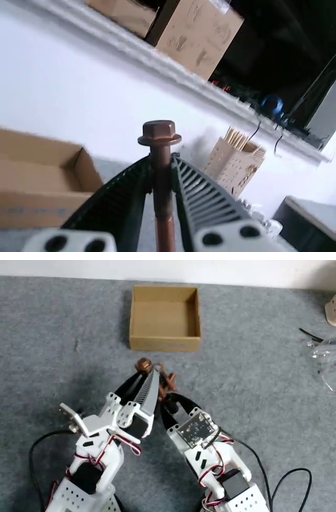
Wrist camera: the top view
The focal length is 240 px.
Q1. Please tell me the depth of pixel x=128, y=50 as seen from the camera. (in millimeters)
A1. 522

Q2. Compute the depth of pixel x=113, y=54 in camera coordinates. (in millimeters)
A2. 469

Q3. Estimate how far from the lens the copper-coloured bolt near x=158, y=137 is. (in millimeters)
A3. 116

